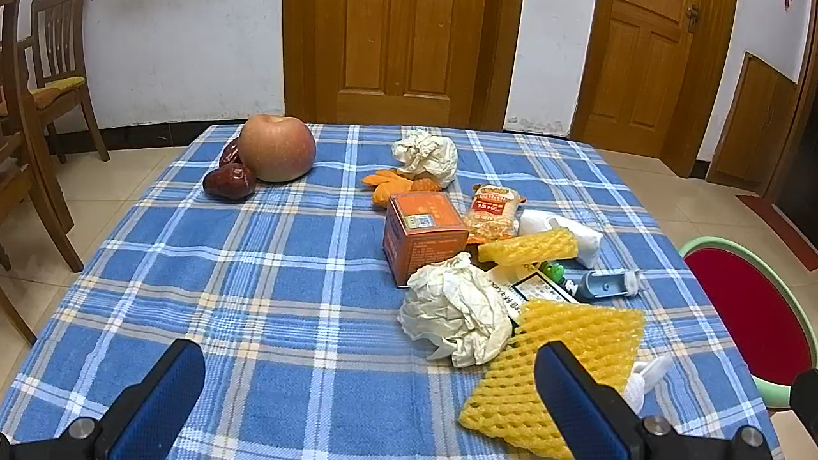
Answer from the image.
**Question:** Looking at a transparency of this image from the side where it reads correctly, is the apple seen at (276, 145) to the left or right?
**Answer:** Left

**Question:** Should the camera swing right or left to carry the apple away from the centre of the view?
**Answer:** Right

